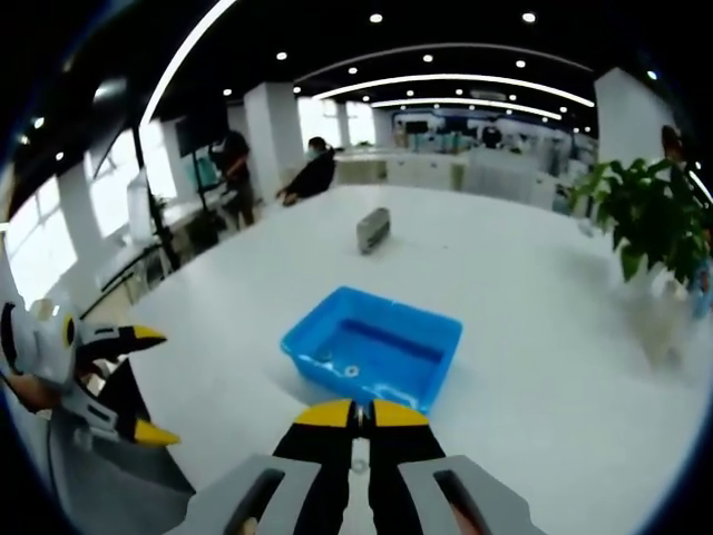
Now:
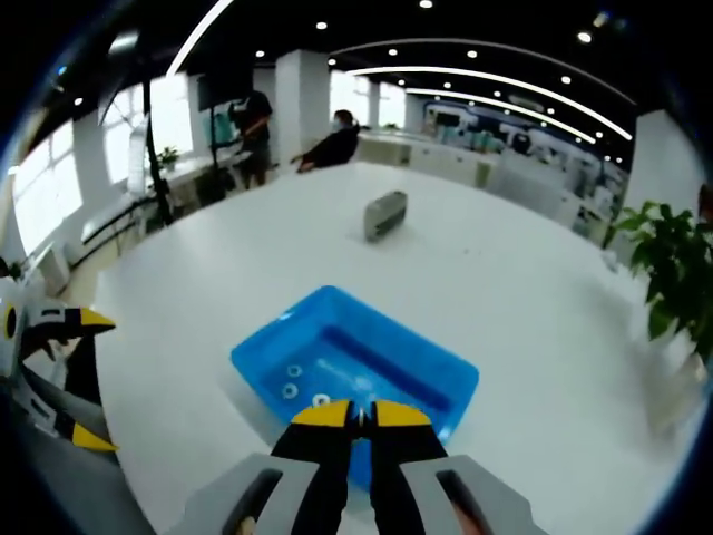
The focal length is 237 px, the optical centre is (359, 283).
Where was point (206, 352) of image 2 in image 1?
[249, 359]
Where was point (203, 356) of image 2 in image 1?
[247, 362]
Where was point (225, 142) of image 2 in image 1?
[211, 184]
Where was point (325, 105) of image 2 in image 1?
[298, 134]
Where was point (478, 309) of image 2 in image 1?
[462, 289]
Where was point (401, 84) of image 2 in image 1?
[366, 100]
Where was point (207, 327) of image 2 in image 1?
[245, 340]
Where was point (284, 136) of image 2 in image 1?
[263, 172]
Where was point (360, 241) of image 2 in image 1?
[356, 254]
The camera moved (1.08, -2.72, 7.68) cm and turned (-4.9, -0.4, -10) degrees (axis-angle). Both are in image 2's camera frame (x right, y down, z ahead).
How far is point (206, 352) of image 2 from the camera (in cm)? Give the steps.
Match in image 1: (249, 359)
Lens distortion: too large to triangulate
Depth by eye ≈ 22.1 cm
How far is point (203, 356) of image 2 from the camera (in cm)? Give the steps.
Match in image 1: (247, 362)
Lens distortion: too large to triangulate
Depth by eye ≈ 21.6 cm
